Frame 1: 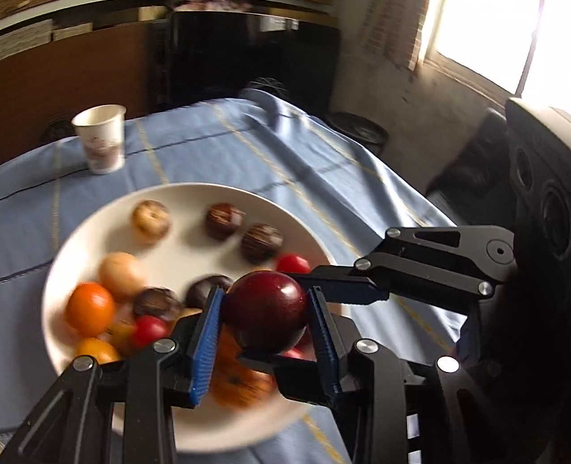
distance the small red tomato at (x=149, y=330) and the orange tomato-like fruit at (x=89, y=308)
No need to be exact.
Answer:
about 5 cm
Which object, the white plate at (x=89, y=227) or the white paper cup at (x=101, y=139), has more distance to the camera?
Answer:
the white paper cup
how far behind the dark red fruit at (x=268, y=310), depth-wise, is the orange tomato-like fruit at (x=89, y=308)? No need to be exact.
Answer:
about 5 cm
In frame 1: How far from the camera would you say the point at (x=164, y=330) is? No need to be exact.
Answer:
about 16 cm
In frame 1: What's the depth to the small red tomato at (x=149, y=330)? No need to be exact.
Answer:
about 16 cm
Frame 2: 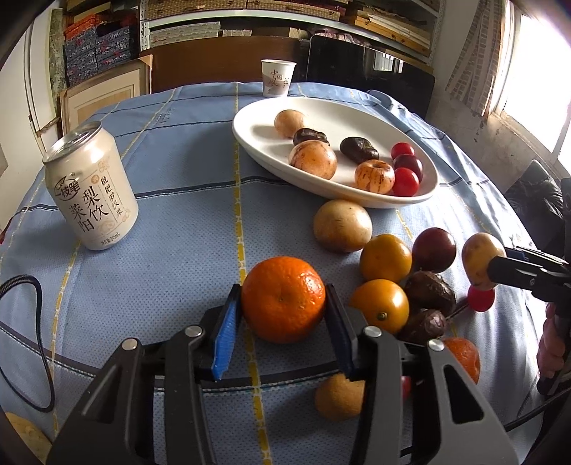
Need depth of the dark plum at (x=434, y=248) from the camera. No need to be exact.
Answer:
about 14 cm
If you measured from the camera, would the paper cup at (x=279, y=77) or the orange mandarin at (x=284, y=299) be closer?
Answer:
the orange mandarin
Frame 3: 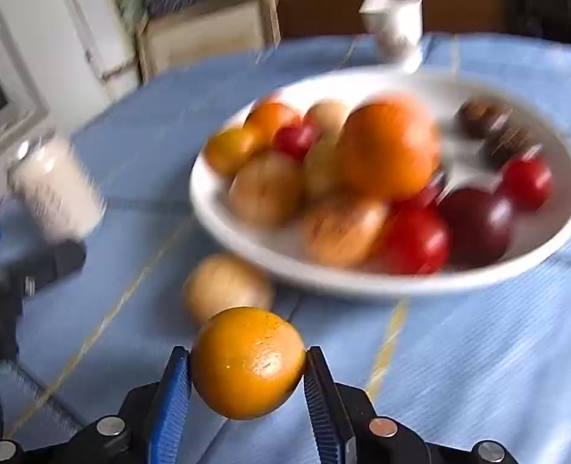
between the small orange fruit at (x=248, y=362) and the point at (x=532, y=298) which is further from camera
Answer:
the point at (x=532, y=298)
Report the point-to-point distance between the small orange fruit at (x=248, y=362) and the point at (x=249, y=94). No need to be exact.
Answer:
about 41 cm
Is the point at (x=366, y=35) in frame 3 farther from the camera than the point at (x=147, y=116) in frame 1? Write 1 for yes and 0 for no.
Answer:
1
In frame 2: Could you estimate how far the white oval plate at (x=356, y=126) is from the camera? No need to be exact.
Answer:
about 31 cm
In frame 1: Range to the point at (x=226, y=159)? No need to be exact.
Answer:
about 40 cm
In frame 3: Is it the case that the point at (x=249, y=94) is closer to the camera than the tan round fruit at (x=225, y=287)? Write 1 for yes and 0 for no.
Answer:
0
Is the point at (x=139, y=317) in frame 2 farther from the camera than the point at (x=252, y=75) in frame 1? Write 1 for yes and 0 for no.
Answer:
0
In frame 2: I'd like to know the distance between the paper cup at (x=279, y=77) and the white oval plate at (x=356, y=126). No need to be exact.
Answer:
about 20 cm
